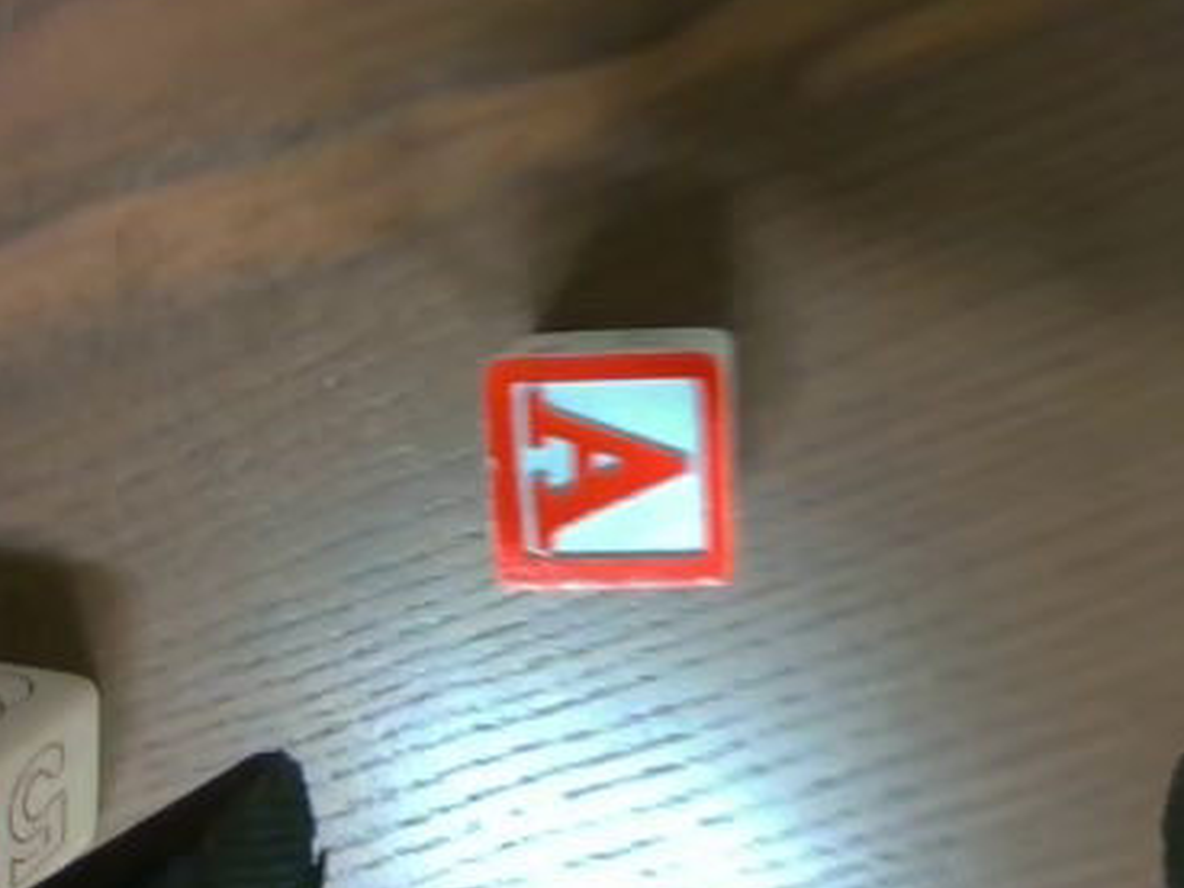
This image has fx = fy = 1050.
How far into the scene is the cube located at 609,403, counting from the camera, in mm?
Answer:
126 mm
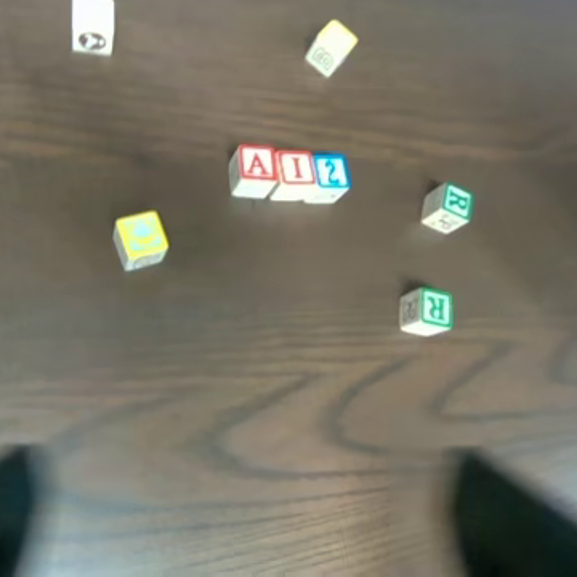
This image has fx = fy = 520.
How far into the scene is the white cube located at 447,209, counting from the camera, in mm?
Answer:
446 mm
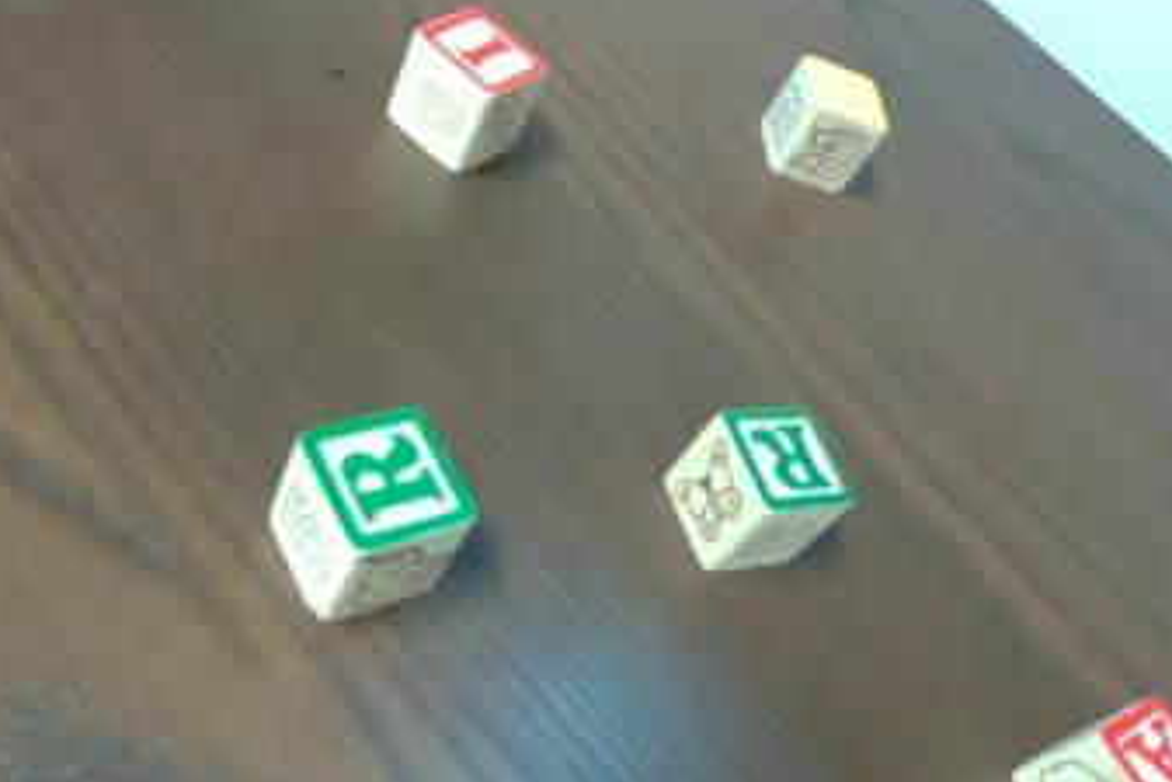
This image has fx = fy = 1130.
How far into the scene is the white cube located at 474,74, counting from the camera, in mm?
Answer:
311 mm
